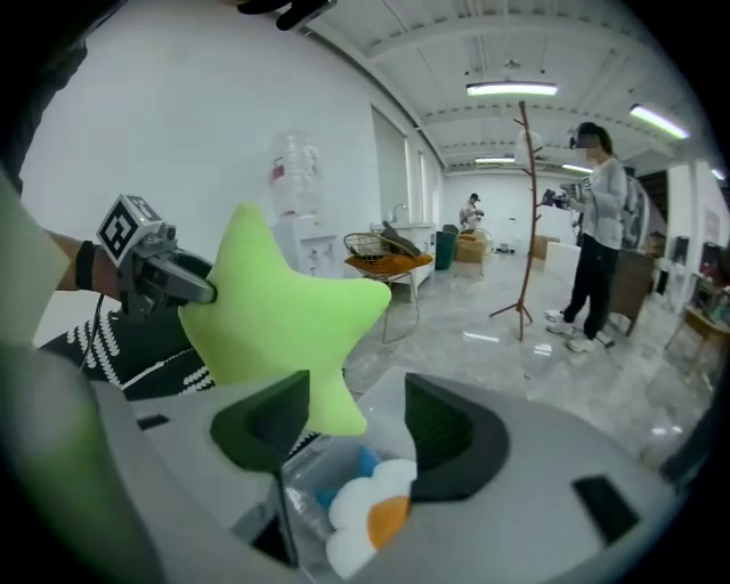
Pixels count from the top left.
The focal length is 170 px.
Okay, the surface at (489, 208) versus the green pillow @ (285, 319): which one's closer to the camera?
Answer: The green pillow @ (285, 319)
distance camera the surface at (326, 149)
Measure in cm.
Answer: Roughly 111.0 cm
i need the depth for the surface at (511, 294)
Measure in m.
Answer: Roughly 1.669 m
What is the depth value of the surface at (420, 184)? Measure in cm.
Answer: Roughly 313.7 cm
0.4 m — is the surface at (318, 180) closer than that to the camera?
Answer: Nope
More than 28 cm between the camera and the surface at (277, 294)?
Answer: Nope
